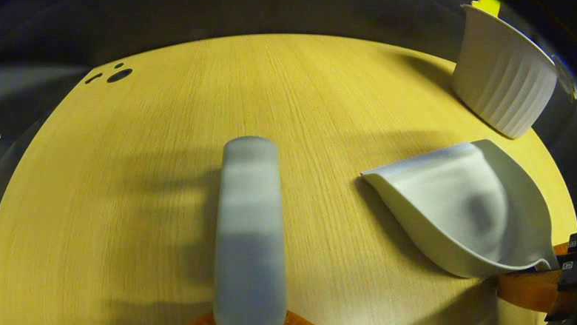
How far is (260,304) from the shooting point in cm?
8.8

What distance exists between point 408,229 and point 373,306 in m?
0.074

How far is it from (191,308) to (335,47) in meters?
0.498

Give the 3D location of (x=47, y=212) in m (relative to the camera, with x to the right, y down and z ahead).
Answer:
(-0.257, 0.045, 0.150)

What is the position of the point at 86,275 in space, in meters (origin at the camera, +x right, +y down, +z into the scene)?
(-0.163, 0.097, 0.119)

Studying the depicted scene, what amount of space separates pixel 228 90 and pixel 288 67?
10.6cm

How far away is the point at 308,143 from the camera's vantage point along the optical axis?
8.80 inches

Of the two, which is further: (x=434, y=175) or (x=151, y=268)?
(x=434, y=175)

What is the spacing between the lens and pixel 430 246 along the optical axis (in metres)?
0.154

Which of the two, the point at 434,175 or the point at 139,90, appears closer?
the point at 434,175

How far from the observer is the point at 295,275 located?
0.476 feet

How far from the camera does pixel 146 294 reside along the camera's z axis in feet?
0.394

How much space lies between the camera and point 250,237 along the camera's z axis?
109 millimetres

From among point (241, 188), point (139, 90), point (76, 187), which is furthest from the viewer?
point (139, 90)

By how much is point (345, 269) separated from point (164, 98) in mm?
298

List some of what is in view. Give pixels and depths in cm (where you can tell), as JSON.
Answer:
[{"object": "wooden desktop", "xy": [107, 192], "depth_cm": 17.3}, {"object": "dustpan", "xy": [461, 204]}, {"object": "small broom", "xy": [248, 230], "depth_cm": 11.1}, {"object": "ribbed white garbage bin", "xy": [503, 78]}]

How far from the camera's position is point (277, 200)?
12.9 cm

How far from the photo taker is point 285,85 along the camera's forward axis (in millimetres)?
290
